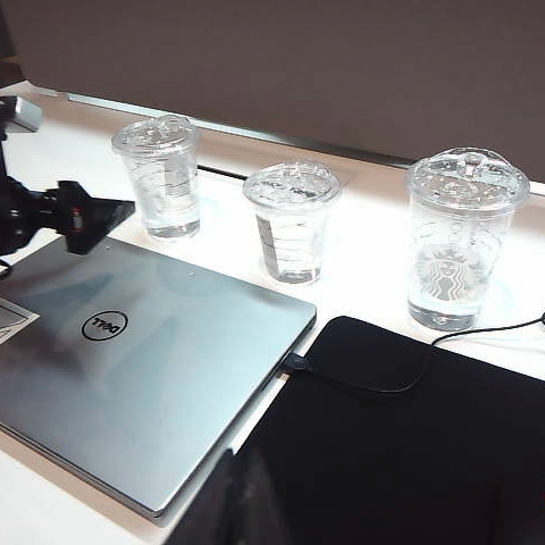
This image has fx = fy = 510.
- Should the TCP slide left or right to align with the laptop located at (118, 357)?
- Left
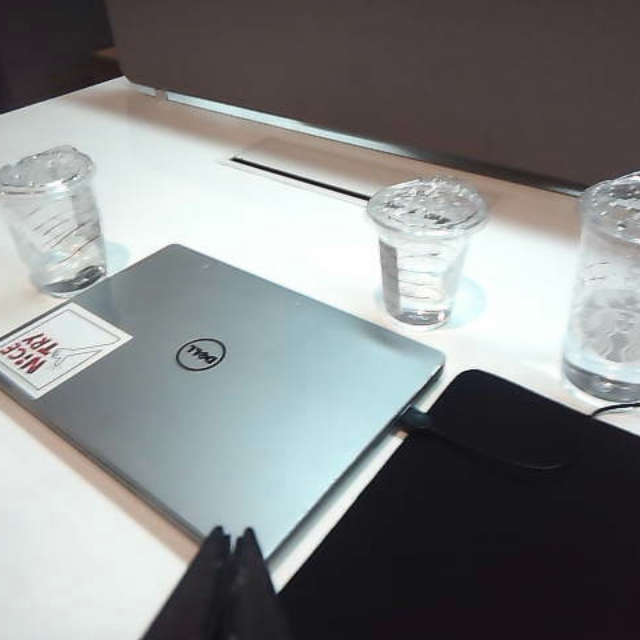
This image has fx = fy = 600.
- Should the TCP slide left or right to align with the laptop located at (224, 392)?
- Left
